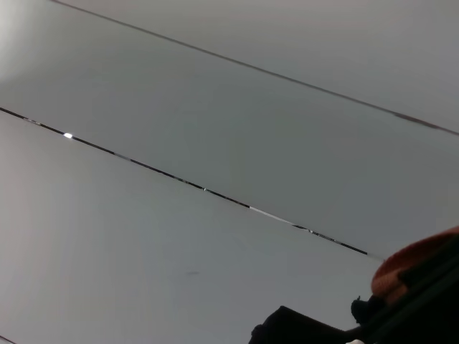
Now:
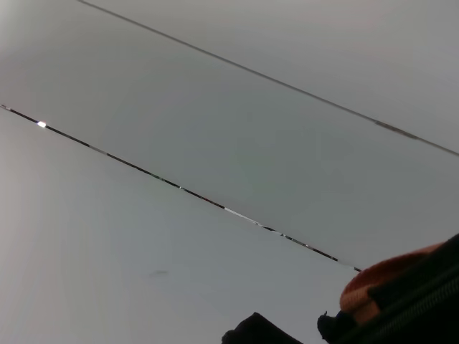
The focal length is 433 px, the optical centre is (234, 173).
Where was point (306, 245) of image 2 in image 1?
[334, 240]
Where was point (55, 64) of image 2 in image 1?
[78, 77]
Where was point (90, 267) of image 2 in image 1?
[122, 270]
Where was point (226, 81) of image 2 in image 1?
[244, 82]
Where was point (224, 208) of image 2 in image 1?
[249, 207]
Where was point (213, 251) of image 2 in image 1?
[239, 249]
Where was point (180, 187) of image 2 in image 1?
[204, 189]
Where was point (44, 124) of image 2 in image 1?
[70, 135]
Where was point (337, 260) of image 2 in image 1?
[366, 254]
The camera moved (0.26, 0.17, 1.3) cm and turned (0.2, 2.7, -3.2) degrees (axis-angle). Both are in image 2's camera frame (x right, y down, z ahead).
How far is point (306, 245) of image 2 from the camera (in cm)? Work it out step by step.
Same point in image 1: (334, 240)
Lens distortion: small
Corrected for the turn = (334, 240) rotated by (-0.2, -2.7, 3.2) degrees = (309, 246)
Shift in x = 309 − 306 = 3 px, too small to triangulate
Depth ≈ 87.0 cm
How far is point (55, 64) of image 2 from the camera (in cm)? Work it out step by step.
Same point in image 1: (78, 77)
Lens distortion: small
Corrected for the turn = (78, 77) rotated by (-0.2, -2.7, 3.2) degrees = (60, 68)
Shift in x = 60 − 55 = 5 px, too small to triangulate
Depth ≈ 71.8 cm
